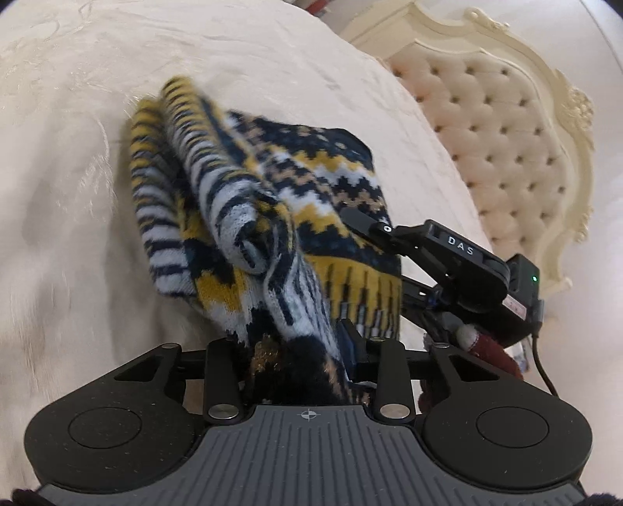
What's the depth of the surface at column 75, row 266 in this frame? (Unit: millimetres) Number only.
100
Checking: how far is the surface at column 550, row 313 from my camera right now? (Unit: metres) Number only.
1.044
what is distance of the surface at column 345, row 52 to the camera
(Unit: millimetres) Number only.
676
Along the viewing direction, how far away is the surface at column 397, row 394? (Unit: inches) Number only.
2.7
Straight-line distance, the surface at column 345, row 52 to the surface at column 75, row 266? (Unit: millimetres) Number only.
862
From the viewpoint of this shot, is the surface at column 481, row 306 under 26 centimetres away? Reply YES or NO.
YES
